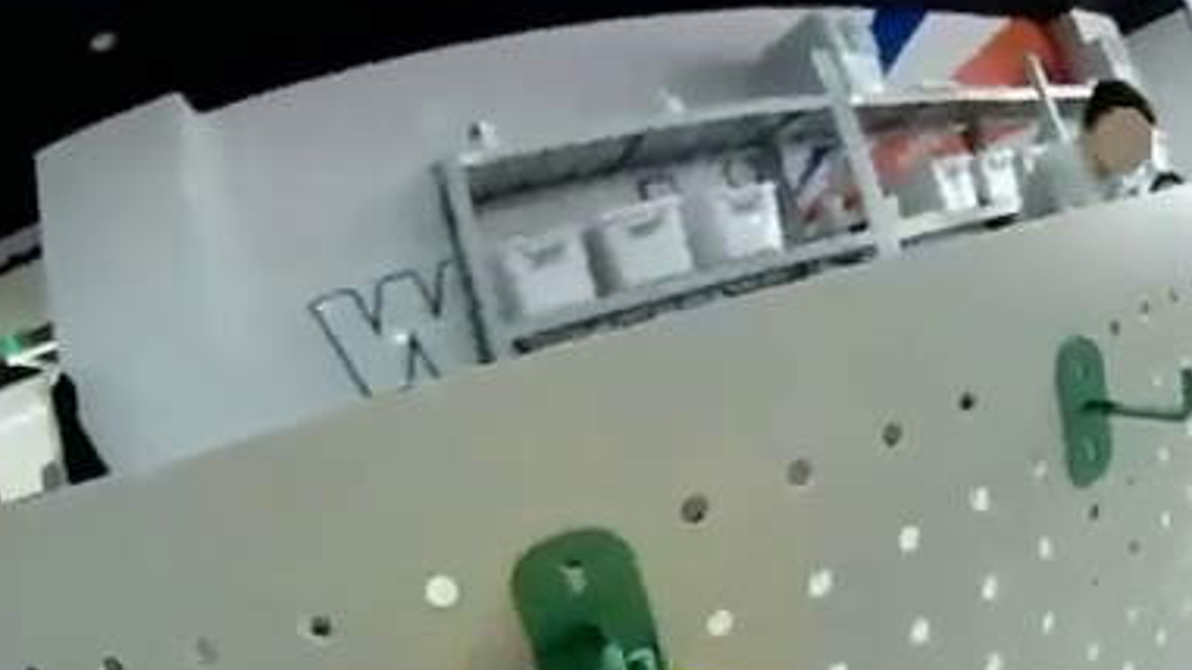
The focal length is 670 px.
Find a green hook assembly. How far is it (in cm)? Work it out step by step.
Position in the image: (589, 633)
Edge pixels: (532, 654), (652, 617)
Size in the image = sqrt((652 - 532)^2 + (654 - 617)^2) = 126 px
Actual size ≈ 2.5 cm
Distance from the camera = focal length * actual size / size in the image = 670 * 2.5 / 126 = 13.3 cm
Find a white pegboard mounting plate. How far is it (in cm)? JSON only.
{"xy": [886, 549], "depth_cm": 13.9}
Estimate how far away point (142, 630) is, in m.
0.107
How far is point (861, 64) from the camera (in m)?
2.427
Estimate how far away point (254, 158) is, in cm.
242.5
